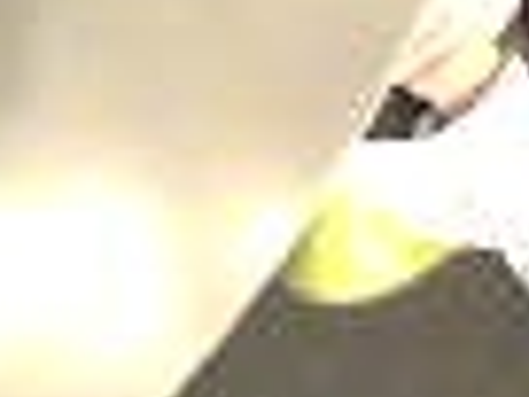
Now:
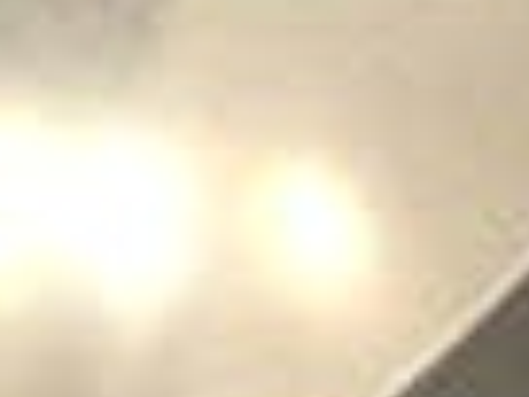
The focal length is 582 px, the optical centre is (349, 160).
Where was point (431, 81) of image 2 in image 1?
[187, 134]
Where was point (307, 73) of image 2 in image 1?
[116, 143]
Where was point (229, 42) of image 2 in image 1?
[74, 136]
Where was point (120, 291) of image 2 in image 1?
[47, 265]
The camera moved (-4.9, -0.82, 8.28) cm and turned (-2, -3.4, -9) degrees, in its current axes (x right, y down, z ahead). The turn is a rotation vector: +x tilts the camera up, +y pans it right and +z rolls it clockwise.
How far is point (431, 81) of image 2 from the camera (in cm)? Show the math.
Match in image 1: (187, 134)
Lens distortion: small
Corrected for the turn = (187, 134) rotated by (2, 3.4, 9) degrees = (231, 92)
Parallax in x = 231 - 431 = -200 px
Pixels from centre = 231 - 349 = -118 px
Depth = (focal length · move right - pixels from centre · move ahead) / parallax = (582 · (-4.9) - (-118) · 8.28) / (-200) = (-2851.8 - (-977.04)) / (-200) = -1874.76 / (-200) = 9.4 cm
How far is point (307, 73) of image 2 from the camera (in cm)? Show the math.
Match in image 1: (116, 143)
Lens distortion: too large to triangulate
Estimated depth ≈ 8.0 cm
